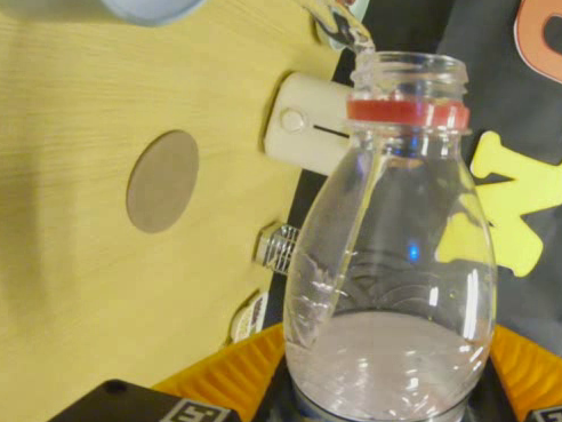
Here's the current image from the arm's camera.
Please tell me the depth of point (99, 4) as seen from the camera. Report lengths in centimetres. It's roughly 10.6 cm from the lens.
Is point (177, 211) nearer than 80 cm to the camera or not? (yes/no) Yes.
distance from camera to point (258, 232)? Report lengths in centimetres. Maybe 65.0 cm.
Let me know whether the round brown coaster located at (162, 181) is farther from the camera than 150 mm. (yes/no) Yes.
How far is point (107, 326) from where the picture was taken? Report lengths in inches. I'd say 13.4 in.
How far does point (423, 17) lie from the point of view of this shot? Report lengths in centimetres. Approximately 66.5 cm.
